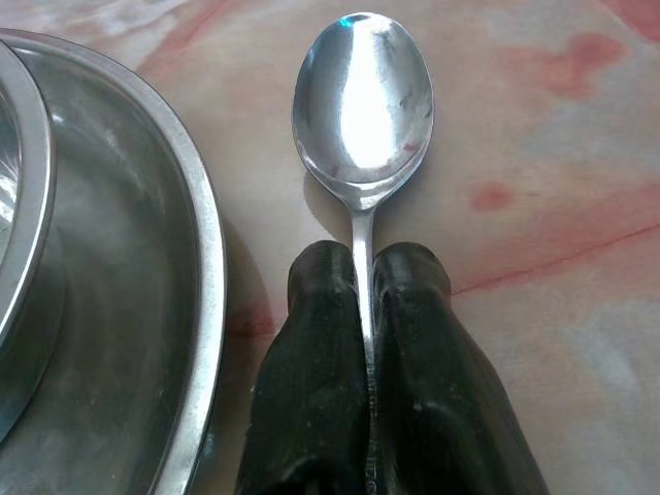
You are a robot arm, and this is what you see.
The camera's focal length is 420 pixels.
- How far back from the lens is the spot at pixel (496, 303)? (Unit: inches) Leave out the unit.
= 4.3
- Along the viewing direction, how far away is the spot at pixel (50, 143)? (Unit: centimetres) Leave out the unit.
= 7.7
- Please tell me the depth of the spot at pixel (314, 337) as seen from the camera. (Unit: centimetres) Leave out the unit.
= 6.6
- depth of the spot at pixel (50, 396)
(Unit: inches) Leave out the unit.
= 4.0
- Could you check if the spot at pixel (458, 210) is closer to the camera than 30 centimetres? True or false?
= True
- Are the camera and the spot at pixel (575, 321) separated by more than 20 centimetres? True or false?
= False
